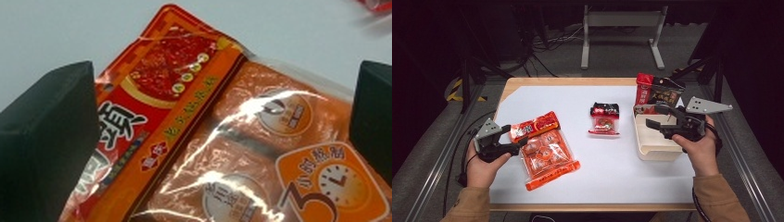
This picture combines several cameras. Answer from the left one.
(1) Estimate how far from the lens the bag at x=265, y=182 is. No need to be exact.
Solution: 19 cm.
(2) Please compute the straight-line distance between the bag at x=265, y=182 and the spot at pixel x=56, y=152. No need to be exact.
Solution: 13 cm.
(3) what depth is the spot at pixel x=354, y=213 at
No need to be exact.
Solution: 18 cm.
(4) Checking: how far is the spot at pixel x=265, y=128 from my camera right now? No need to be exact.
Solution: 21 cm.
(5) how far is it the spot at pixel x=23, y=130 to the spot at pixel x=265, y=128
No need to be exact.
Solution: 16 cm.
(6) I want the depth gap: how far behind the spot at pixel x=23, y=130 is the spot at pixel x=212, y=7? No need to be exact.
Solution: 24 cm.
(7) What's the distance to the spot at pixel x=56, y=152 from the camera position? No need to be exact.
Solution: 8 cm.
